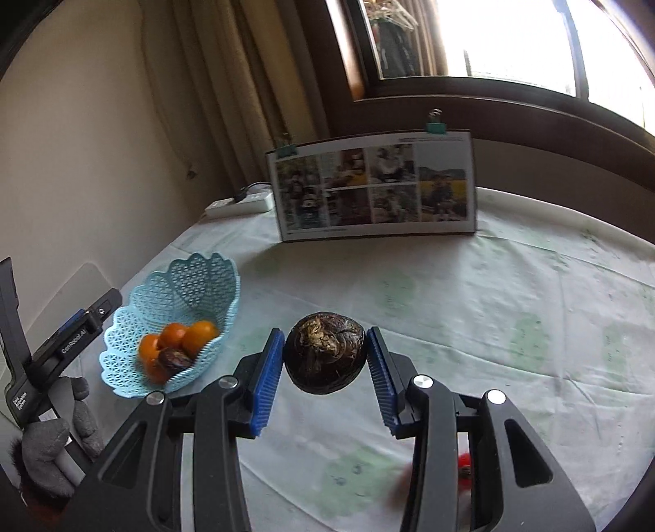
closer one? the spot at pixel (352,206) / the spot at pixel (394,372)
Format: JSON
=> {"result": "spot at pixel (394,372)"}
Let me check the distance from the spot at pixel (396,298) to the spot at pixel (352,206). Use m. Format: JSON
=> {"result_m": 0.150}
Estimate how far from the lens the spot at pixel (459,389) is. Use m. Format: JSON
=> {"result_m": 0.163}
From the camera, how far is the spot at pixel (396,298), in m? Format: JSON
=> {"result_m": 0.254}
Check: the spot at pixel (222,188) nearer than 2m to camera? Format: JSON
=> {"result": true}
how far away is the spot at pixel (339,279) from the camera in this shot
Use m. Format: JSON
=> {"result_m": 0.297}
